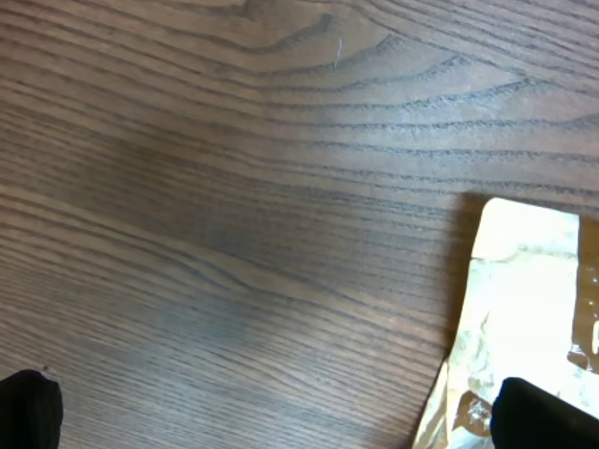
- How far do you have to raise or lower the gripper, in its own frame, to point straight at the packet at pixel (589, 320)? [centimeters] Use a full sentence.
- The gripper's vertical error to the packet at pixel (589, 320), expressed in its own frame, is 5.6 centimeters down.
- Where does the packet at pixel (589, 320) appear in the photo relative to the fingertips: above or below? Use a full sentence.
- The packet at pixel (589, 320) appears above the fingertips in the photo.
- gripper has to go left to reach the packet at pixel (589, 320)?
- nope
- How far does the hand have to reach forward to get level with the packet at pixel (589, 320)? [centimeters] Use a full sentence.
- Only counting the approach direction, the packet at pixel (589, 320) is forward of the fingertip plane by 10.3 centimeters.
